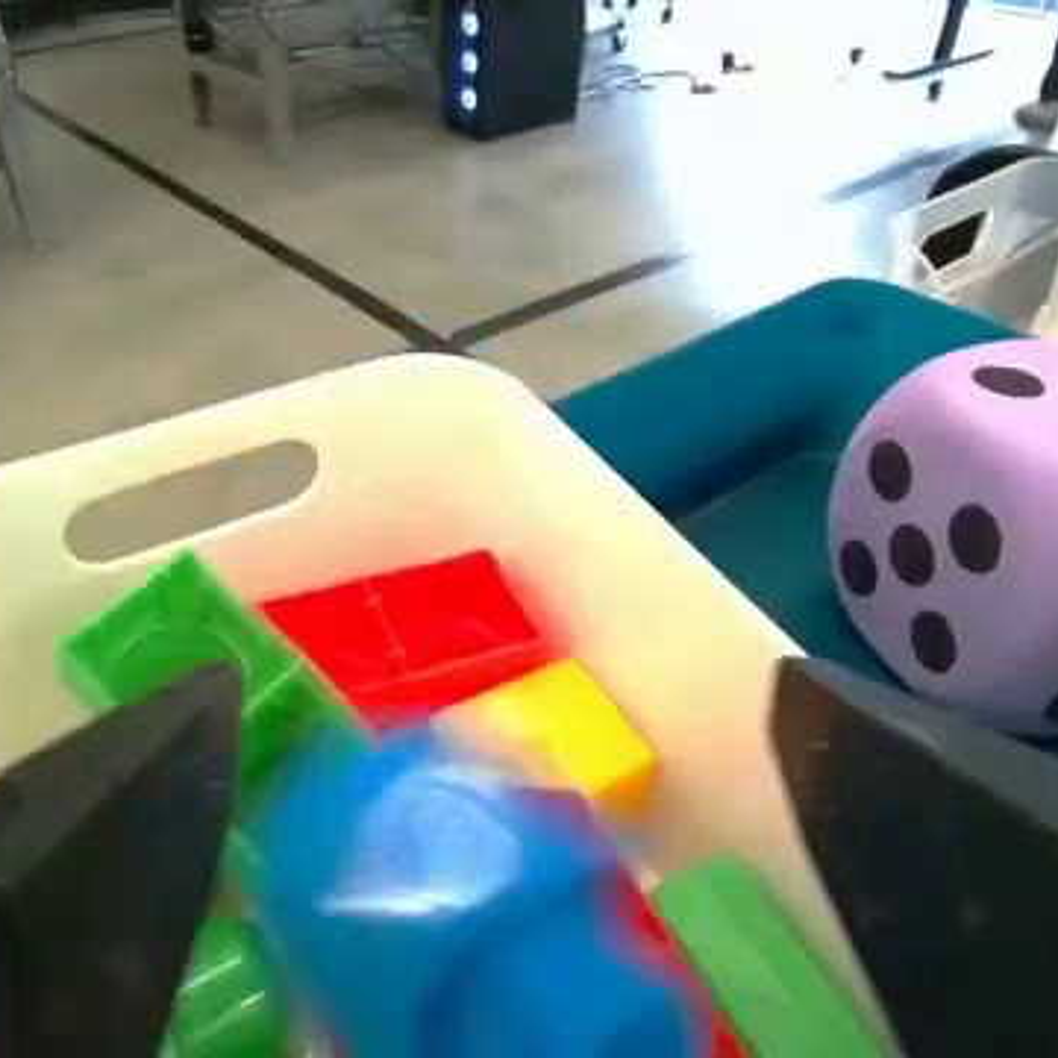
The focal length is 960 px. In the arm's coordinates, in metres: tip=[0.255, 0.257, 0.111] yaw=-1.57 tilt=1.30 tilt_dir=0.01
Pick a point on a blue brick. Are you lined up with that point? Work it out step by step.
Blue brick: at (430, 886)
Spot straight below the gripper: (512, 956)
Gap right in the image: about -0.012 m
Gap up in the image: about 0.009 m
Image right, in the arm's axes = (cos(yaw), sin(yaw)) = (cos(-1.57), sin(-1.57)) = (0.001, -1.000)
Image up, in the arm's axes = (-sin(yaw), cos(yaw)) = (1.000, 0.001)
Move = gap right * image right + gap up * image up = -0.012 * (0.001, -1.000) + 0.009 * (1.000, 0.001) = (0.009, 0.012) m
New position = tip + move = (0.255, 0.257) + (0.009, 0.012) = (0.264, 0.269) m
Length of the move = sqrt(0.009^2 + 0.012^2) = 0.015 m
Lined up (within 0.02 m)? 0.015 < 0.02, so yes
